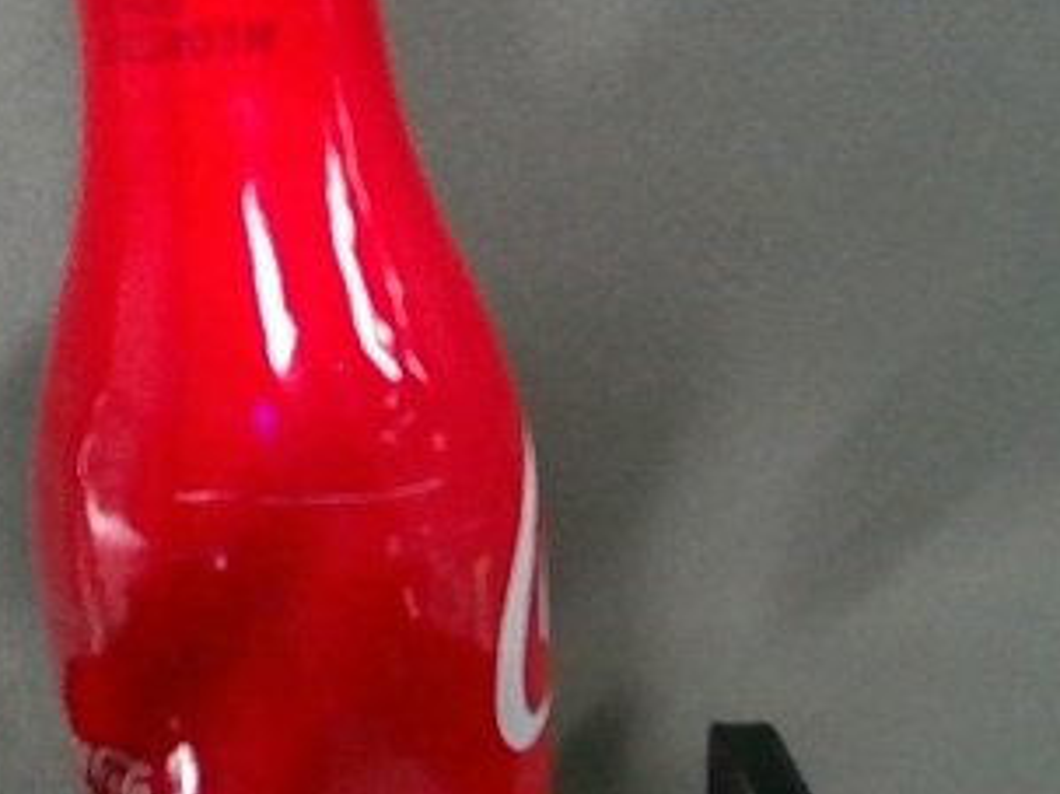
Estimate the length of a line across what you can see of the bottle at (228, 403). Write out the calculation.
Real span ≈ 4.3 cm
Edges: (44, 418), (512, 382)
Apparent span = √((512 − 44)² + (418 − 382)²) = 469 px
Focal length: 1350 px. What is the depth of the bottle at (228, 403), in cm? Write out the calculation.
Distance = focal length × real span ÷ apparent span = 1350 × 4.3 ÷ 469 = 12.4 cm
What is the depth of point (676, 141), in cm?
15.9
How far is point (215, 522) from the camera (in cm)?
11.3
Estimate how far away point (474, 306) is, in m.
0.126
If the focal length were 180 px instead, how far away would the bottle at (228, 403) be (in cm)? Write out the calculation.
Distance = focal length × real span ÷ apparent span = 180 × 4.3 ÷ 469 = 1.7 cm
